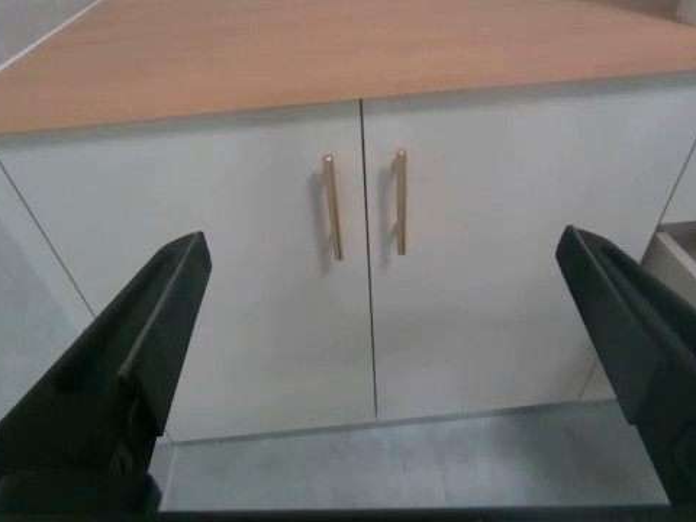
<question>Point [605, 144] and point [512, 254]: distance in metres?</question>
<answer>0.183 m</answer>
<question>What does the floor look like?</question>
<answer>Grey tiles</answer>
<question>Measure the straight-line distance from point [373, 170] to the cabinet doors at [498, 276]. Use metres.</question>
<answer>0.266 m</answer>
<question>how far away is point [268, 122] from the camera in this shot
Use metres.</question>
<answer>0.497 m</answer>
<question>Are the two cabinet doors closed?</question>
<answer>Yes, both are closed.</answer>
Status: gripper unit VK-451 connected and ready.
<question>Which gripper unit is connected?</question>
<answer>VK-451</answer>
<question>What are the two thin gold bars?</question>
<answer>Door handles</answer>
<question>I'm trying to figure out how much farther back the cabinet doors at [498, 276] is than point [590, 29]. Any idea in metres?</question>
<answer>0.104 m</answer>
